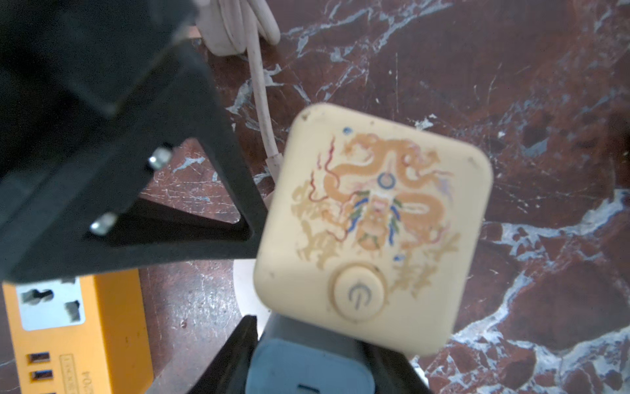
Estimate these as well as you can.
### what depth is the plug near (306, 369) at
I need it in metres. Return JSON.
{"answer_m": 0.068}

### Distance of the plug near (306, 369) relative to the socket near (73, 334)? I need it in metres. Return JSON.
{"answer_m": 0.139}

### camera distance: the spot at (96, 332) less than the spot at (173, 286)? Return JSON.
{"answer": true}

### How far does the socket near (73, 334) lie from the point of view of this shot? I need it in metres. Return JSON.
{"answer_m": 0.120}

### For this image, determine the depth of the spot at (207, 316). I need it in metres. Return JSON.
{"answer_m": 0.151}

